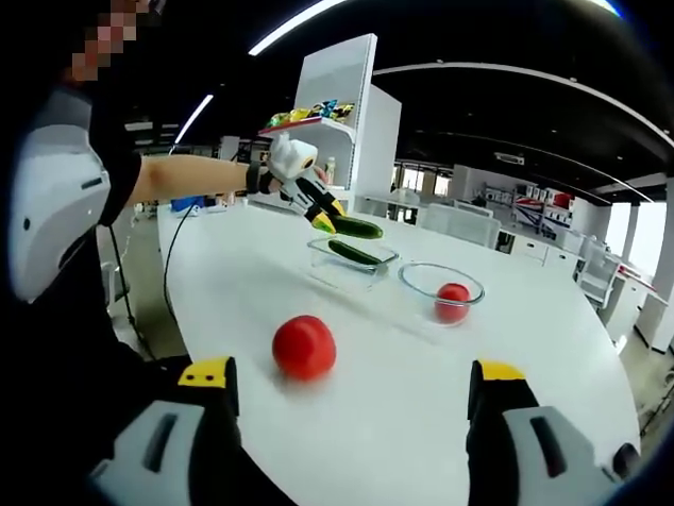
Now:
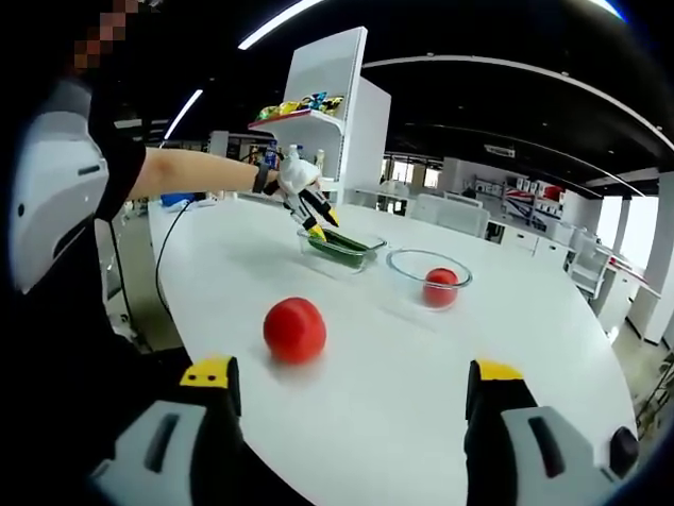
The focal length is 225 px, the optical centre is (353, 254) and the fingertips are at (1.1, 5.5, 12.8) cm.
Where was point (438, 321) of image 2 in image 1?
[449, 337]
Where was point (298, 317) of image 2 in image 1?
[308, 335]
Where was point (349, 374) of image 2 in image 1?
[357, 392]
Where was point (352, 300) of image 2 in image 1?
[363, 317]
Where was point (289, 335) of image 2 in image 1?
[298, 353]
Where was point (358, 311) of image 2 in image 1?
[369, 328]
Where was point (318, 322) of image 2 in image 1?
[328, 340]
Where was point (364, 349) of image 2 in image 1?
[373, 367]
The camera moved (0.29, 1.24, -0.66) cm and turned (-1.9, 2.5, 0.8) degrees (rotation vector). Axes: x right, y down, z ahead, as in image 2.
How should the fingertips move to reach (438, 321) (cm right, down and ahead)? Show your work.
Match in image 1: (449, 337)
Lens distortion: too large to triangulate
Estimated depth ≈ 35.0 cm
Right of the camera ≈ 14.4 cm
Down from the camera ≈ 11.4 cm
Offset = (right, down, depth) - fingertips = (14.4, 11.4, 35.0) - (1.1, 5.5, 12.8) = (13.3, 5.9, 22.2) cm
If I closed now, would that point be between the fingertips? no
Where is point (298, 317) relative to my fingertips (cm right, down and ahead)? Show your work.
Match in image 1: (308, 335)
Lens distortion: too large to triangulate
Estimated depth ≈ 23.0 cm
Right of the camera ≈ -5.9 cm
Down from the camera ≈ 6.8 cm
Offset = (right, down, depth) - fingertips = (-5.9, 6.8, 23.0) - (1.1, 5.5, 12.8) = (-7.0, 1.3, 10.2) cm
If I closed now, would that point be between the fingertips? no
